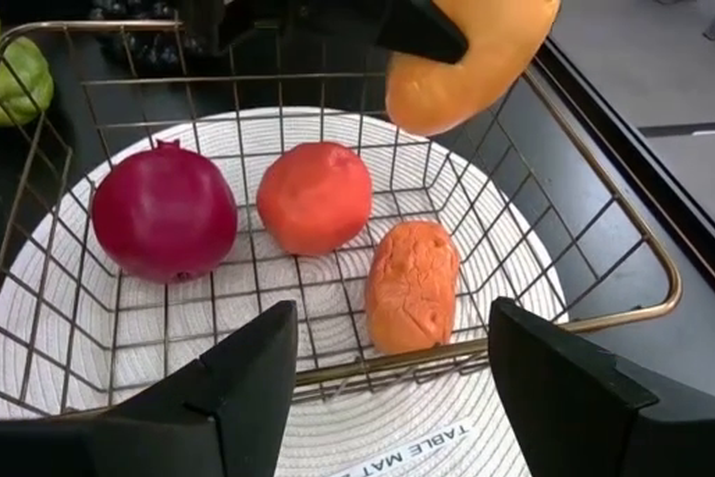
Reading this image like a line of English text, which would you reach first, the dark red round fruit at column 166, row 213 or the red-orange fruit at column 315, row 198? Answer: the dark red round fruit
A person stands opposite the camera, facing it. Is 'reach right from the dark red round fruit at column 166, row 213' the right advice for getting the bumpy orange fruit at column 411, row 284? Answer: no
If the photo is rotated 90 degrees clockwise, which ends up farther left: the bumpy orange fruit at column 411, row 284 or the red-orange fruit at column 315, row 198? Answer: the bumpy orange fruit
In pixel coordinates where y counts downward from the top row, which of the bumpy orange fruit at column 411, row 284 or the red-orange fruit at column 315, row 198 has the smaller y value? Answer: the red-orange fruit
